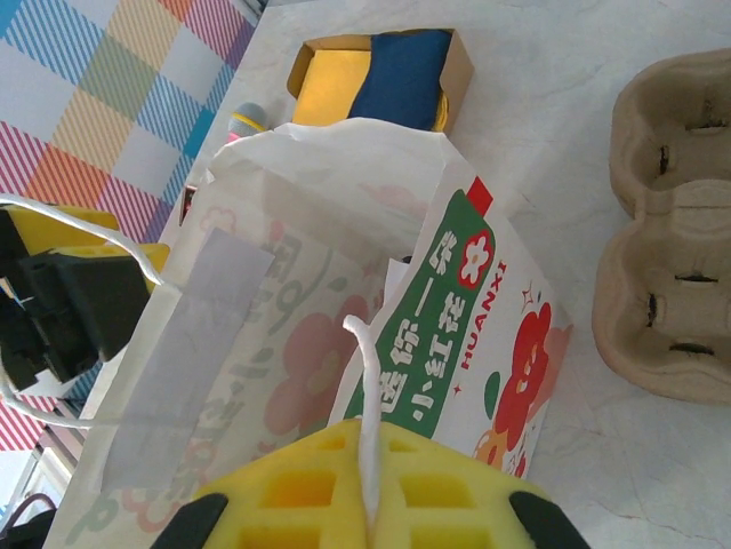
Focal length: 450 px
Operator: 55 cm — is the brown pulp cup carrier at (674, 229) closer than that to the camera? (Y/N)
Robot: Y
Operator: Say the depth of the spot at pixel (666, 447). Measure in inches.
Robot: 12 in
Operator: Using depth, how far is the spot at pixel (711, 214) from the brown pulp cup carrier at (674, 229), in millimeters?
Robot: 19 mm
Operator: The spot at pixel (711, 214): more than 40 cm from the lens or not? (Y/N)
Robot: N
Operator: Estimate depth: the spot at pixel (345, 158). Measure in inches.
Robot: 7 in
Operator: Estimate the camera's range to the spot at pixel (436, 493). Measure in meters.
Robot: 0.07 m
